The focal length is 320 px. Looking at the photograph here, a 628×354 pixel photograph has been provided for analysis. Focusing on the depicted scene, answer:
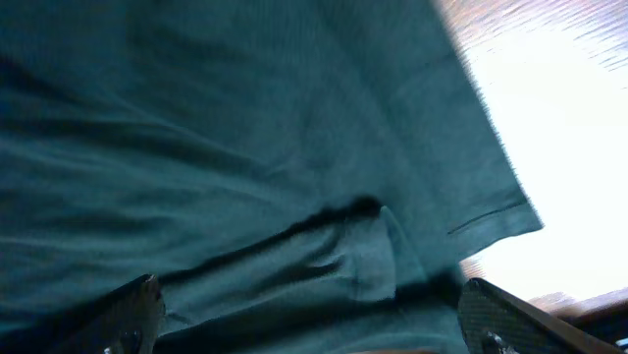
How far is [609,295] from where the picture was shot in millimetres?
234

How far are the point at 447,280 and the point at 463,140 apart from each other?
10.7 cm

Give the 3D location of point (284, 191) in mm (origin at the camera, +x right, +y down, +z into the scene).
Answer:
(-17, 9, 195)

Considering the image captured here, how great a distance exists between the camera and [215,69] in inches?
6.45

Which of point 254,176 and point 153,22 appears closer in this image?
point 153,22

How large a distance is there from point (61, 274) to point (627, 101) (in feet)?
1.213

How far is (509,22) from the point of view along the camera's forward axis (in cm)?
15.4

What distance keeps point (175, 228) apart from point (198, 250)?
0.021 meters

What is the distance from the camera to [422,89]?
168 millimetres

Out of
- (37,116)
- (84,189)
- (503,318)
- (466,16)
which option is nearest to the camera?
(503,318)

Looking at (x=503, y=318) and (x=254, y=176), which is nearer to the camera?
(x=503, y=318)

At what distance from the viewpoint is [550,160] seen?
7.32 inches

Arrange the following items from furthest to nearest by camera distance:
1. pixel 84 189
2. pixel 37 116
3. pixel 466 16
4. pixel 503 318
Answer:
pixel 84 189 > pixel 37 116 > pixel 466 16 > pixel 503 318

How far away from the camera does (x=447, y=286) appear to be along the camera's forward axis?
9.04 inches

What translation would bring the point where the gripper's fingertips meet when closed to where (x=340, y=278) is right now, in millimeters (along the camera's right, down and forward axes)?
(20, 36, 125)

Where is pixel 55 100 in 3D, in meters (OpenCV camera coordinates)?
(-0.139, -0.041, 0.171)

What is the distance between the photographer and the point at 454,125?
0.580 feet

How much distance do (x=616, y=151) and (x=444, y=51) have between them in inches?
4.84

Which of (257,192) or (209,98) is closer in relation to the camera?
(209,98)

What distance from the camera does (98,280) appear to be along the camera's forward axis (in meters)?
0.227

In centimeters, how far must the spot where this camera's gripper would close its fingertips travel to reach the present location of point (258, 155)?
10.6

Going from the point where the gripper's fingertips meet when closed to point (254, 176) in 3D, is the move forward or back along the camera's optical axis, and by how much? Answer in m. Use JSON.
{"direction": "forward", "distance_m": 0.095}

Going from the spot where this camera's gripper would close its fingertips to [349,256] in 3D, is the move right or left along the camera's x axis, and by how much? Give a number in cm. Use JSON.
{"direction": "right", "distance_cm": 2.5}

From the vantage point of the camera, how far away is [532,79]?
0.543 feet

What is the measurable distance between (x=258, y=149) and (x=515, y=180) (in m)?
0.156

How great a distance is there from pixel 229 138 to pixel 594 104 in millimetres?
201

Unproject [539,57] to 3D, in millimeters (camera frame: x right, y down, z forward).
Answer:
(116, -60, 161)
